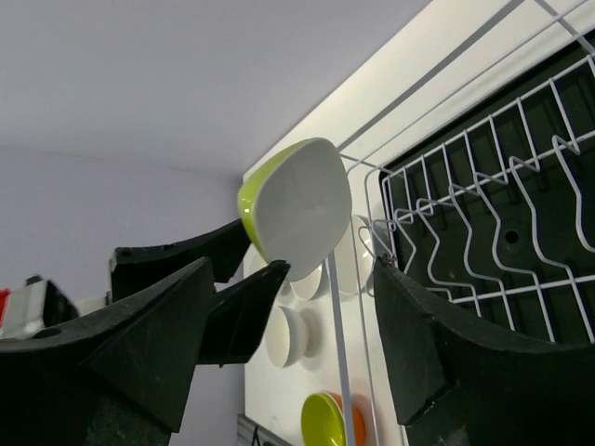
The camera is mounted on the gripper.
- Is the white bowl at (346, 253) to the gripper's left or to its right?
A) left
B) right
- B
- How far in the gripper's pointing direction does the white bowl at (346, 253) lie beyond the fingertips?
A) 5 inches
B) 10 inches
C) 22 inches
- B
